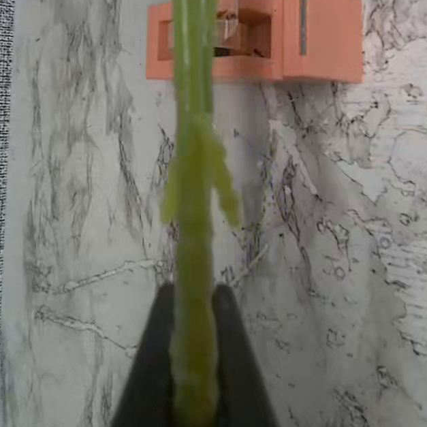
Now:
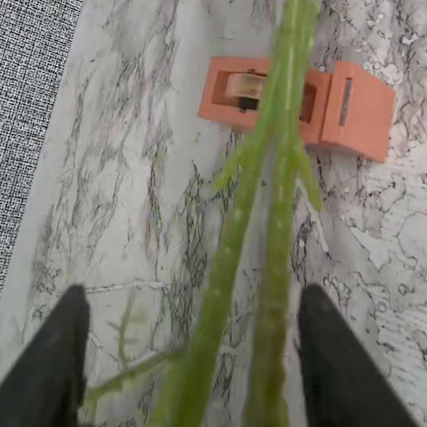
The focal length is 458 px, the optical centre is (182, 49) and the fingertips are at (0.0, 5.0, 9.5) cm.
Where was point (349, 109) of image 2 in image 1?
[308, 32]
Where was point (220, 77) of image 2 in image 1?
[162, 29]
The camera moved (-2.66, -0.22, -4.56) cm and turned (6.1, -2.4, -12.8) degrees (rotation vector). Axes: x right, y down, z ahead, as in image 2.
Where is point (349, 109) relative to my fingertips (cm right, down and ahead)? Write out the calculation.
Same point in image 1: (308, 32)
Lens distortion: small
With the camera's turn undone = (308, 32) rotated by (-6.1, 2.4, 12.8) degrees = (325, 112)
Shift in x = 325 - 349 = -24 px
Pixels from centre = 325 - 182 = 143 px
Depth = (focal length · move right - pixels from centre · move ahead) / shift = (458 · (-2.66) - 143 · (-4.56)) / (-24) = (-1218.28 - (-652.08)) / (-24) = -566.2 / (-24) = 23.6 cm
Right of the camera ≈ 8.6 cm
Down from the camera ≈ 2.9 cm
Offset = (right, down, depth) - fingertips = (8.6, 2.9, 23.6) - (0.0, 5.0, 9.5) = (8.6, -2.1, 14.1) cm
Is that point where the fingertips would close? no
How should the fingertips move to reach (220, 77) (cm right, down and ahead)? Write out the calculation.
Same point in image 1: (162, 29)
Lens distortion: small
With the camera's turn undone = (162, 29) rotated by (-6.1, 2.4, 12.8) degrees = (181, 76)
Shift in x = 181 - 220 = -39 px
Pixels from centre = 181 - 182 = -1 px
Depth = (focal length · move right - pixels from centre · move ahead) / shift = (458 · (-2.66) - (-1) · (-4.56)) / (-39) = (-1218.28 - 4.56) / (-39) = -1222.84 / (-39) = 31.4 cm
Right of the camera = (x - centre x) · depth / focal length = (220 - 182) · 31.4 / 458 = 2.6 cm
Down from the camera = (y - centre y) · depth / focal length = (77 - 49) · 31.4 / 458 = 1.9 cm
Offset = (right, down, depth) - fingertips = (2.6, 1.9, 31.4) - (0.0, 5.0, 9.5) = (2.6, -3.1, 21.9) cm
Is that point where the fingertips would close? no
